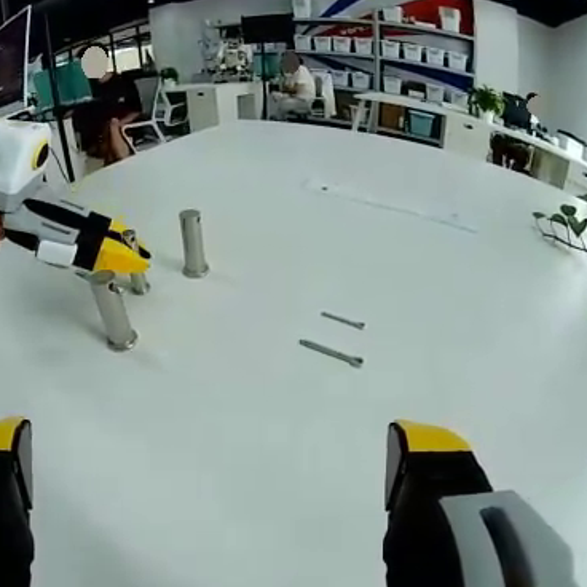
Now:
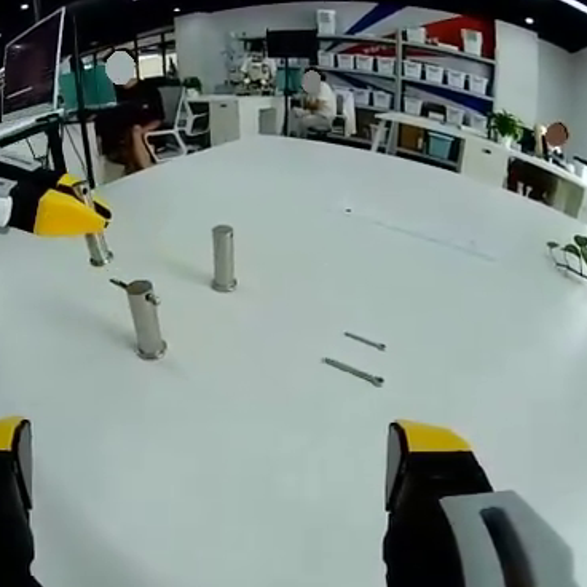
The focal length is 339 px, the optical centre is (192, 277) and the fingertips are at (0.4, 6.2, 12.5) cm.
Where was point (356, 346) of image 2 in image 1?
[334, 326]
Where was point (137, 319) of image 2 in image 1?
[104, 310]
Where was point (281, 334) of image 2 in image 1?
[255, 317]
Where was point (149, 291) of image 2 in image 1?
[112, 280]
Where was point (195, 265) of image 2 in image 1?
[165, 252]
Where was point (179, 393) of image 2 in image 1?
[155, 384]
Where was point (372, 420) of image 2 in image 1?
[353, 401]
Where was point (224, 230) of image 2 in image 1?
[191, 214]
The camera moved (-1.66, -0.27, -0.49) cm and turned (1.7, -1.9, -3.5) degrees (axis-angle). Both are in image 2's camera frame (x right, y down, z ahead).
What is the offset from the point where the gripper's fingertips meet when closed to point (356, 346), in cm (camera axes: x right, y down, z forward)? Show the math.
Match in image 1: (334, 326)
Lens distortion: too large to triangulate
Depth by eye ≈ 25.7 cm
Right of the camera ≈ 13.8 cm
Down from the camera ≈ 5.9 cm
From the fingertips = (right, down, depth) - fingertips = (13.8, 5.9, 25.7) - (0.4, 6.2, 12.5) = (13.4, -0.3, 13.2) cm
Between the fingers? no
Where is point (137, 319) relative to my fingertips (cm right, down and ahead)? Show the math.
Match in image 1: (104, 310)
Lens distortion: too large to triangulate
Depth by eye ≈ 24.8 cm
Right of the camera = (x - centre x) * depth / focal length = (137 - 192) * 24.8 / 339 = -4.0 cm
Down from the camera = (y - centre y) * depth / focal length = (319 - 277) * 24.8 / 339 = 3.1 cm
From the fingertips = (right, down, depth) - fingertips = (-4.0, 3.1, 24.8) - (0.4, 6.2, 12.5) = (-4.4, -3.1, 12.3) cm
Between the fingers? no
